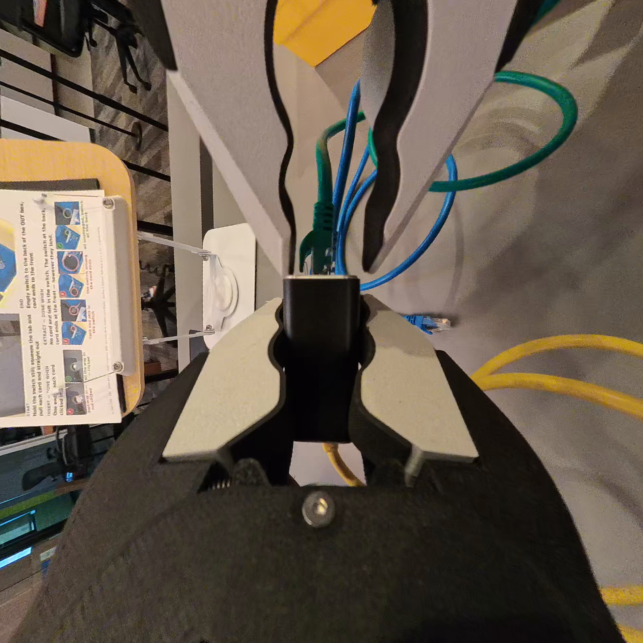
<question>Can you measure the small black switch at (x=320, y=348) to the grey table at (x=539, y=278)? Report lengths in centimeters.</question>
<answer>19.7</answer>
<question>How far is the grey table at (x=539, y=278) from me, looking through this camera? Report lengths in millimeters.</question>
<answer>201</answer>
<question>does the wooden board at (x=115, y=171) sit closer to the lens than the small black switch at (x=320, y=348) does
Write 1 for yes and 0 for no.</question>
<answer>0</answer>
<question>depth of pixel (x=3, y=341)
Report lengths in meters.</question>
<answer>0.322</answer>
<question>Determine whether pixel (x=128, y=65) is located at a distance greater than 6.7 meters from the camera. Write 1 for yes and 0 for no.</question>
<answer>0</answer>
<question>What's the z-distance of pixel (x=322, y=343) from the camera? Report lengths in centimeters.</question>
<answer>9.7</answer>
